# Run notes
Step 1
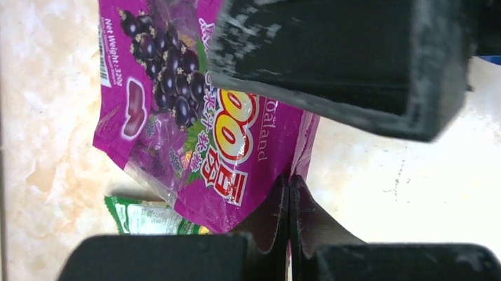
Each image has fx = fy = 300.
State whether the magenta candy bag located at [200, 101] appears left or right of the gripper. left
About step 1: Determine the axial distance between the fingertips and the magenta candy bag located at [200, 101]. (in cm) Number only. 3.0
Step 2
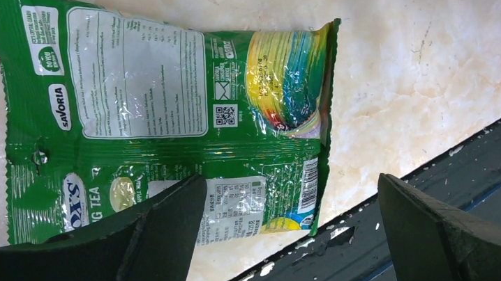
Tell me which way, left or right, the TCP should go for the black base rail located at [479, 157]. right
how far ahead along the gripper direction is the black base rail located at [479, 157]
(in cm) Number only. 8.7
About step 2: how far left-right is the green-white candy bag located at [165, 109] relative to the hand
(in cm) left by 5.9
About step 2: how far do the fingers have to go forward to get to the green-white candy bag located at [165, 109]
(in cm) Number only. 2.1
